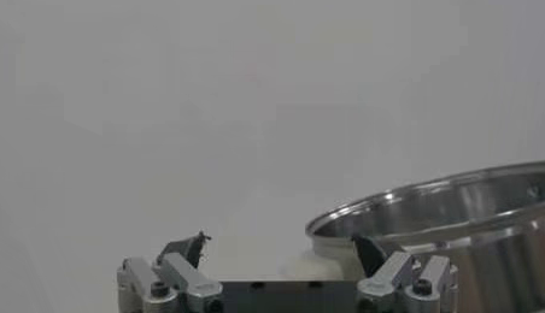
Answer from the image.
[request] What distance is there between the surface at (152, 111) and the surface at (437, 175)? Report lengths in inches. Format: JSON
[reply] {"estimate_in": 21.1}
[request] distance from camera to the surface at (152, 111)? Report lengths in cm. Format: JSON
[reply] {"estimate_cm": 65.9}
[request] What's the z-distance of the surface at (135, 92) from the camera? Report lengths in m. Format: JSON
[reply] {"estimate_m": 0.654}
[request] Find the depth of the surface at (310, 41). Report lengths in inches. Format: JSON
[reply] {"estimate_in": 28.3}
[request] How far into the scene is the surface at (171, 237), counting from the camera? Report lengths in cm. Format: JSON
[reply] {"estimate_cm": 66.2}
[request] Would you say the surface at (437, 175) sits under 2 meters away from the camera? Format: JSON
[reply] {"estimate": true}
